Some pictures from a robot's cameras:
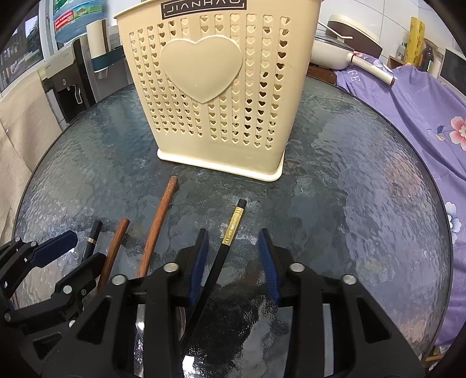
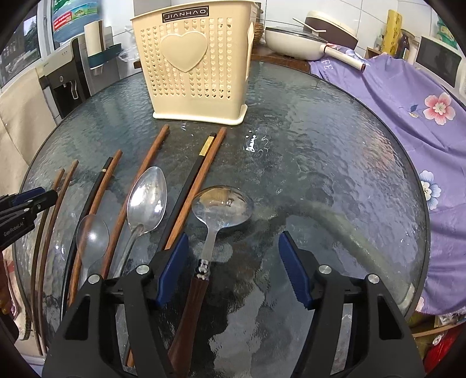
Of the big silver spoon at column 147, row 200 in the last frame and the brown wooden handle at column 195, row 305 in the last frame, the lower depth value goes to the brown wooden handle.
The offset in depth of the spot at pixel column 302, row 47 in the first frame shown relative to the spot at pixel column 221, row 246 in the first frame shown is -2 inches.
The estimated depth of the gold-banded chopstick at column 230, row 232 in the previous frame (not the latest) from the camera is 5 inches.
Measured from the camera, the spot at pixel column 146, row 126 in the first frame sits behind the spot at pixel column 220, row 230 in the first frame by 4 inches.
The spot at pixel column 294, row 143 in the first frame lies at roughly 8 inches from the camera.
